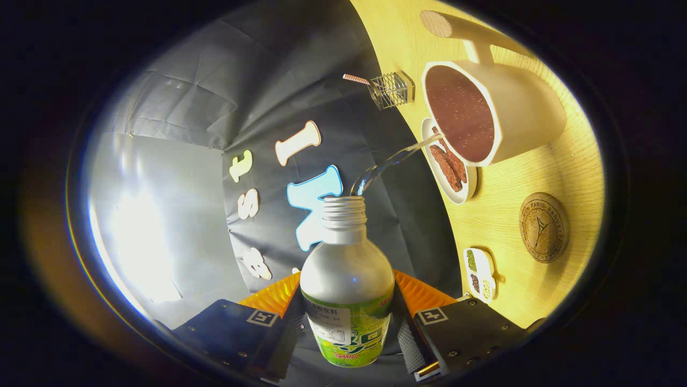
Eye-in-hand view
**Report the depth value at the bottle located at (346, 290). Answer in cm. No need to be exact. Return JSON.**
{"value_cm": 8}

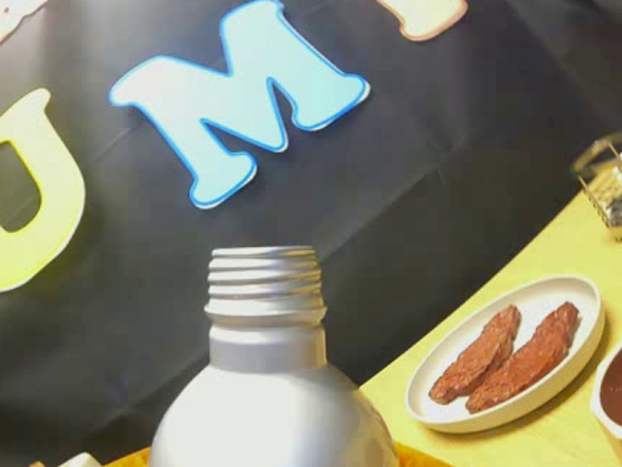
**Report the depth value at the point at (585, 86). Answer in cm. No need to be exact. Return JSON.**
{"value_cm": 76}

